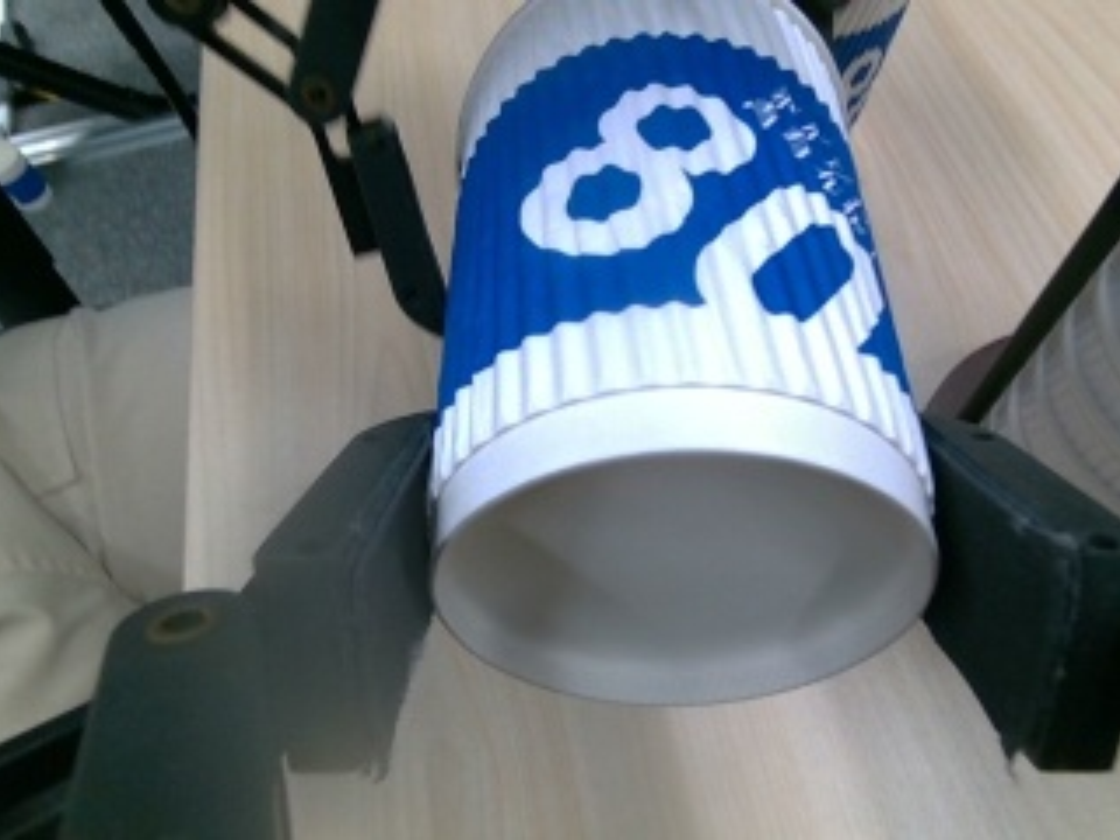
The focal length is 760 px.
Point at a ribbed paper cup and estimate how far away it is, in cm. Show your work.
Pixel: (684, 544)
Opposite edges: (446, 351), (897, 351)
Size in the image = 897 - 446 = 451 px
Real size ≈ 5.1 cm
Distance from the camera = focal length * real size / size in the image = 760 * 5.1 / 451 = 8.6 cm
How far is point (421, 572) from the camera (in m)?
0.086
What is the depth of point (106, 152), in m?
1.273
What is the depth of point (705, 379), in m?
0.072
